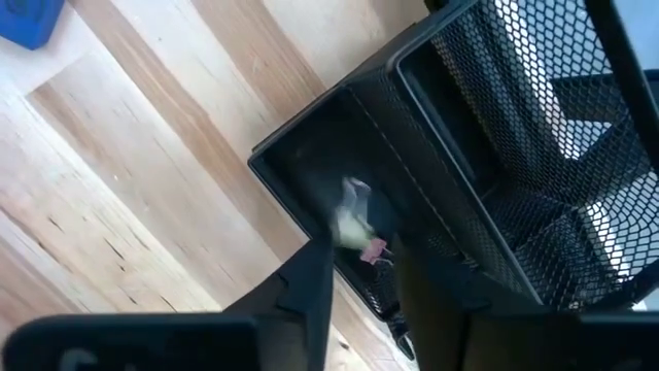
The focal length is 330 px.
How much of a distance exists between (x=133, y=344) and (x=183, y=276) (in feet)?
0.534

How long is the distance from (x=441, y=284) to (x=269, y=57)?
13.7 cm

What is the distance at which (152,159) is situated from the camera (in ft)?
0.541

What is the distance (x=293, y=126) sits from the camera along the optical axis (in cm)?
16.8

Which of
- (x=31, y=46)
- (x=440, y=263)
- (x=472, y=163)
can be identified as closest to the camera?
(x=440, y=263)

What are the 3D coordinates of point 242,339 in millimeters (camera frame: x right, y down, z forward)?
(-10, 16, 35)

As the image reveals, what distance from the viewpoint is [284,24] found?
0.161 m

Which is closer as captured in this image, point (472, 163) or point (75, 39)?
point (75, 39)

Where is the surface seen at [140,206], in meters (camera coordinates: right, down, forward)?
(-0.099, 0.011, 0.169)

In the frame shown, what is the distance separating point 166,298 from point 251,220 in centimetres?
6.5

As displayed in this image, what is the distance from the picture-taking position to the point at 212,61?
15.9 cm

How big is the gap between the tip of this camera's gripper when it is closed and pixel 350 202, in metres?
0.076

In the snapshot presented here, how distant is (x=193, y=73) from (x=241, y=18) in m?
0.035

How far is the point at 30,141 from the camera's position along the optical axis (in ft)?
0.506

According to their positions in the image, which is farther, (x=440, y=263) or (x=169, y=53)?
(x=169, y=53)

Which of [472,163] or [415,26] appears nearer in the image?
[415,26]

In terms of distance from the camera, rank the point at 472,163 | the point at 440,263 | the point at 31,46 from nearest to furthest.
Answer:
the point at 440,263
the point at 31,46
the point at 472,163

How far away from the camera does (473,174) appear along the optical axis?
0.192m

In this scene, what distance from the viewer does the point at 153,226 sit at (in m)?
0.173

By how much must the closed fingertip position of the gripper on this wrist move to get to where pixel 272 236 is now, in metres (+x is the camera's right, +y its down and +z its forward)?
(-0.045, 0.010, 0.076)

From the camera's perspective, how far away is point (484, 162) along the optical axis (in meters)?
0.191

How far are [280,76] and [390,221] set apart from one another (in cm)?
9.9

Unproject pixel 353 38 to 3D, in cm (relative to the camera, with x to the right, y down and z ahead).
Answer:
(0.9, -7.4, 16.7)

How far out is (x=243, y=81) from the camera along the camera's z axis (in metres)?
0.164

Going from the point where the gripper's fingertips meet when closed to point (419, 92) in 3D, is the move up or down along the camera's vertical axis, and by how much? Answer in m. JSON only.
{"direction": "up", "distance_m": 0.067}

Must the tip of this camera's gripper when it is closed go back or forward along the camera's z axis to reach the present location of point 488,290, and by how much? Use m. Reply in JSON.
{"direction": "back", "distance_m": 0.044}

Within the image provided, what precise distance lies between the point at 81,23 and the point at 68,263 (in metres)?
0.117
